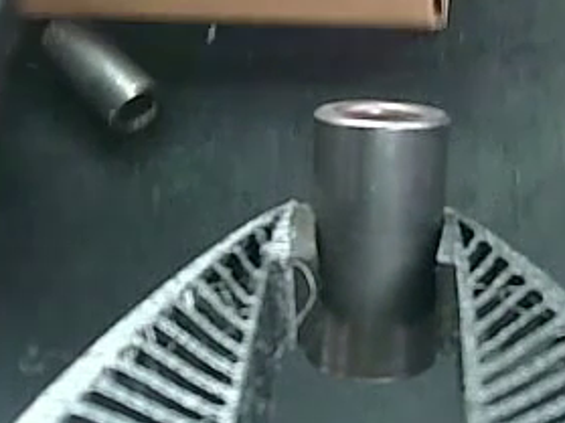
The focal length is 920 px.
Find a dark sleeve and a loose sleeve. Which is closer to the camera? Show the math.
Dark sleeve: at (379, 173), depth ≈ 12.0 cm
Loose sleeve: at (114, 86), depth ≈ 24.9 cm
Depths: 12.0 < 24.9
Answer: dark sleeve
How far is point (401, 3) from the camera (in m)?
0.253
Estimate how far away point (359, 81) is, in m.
0.265
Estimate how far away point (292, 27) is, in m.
0.277
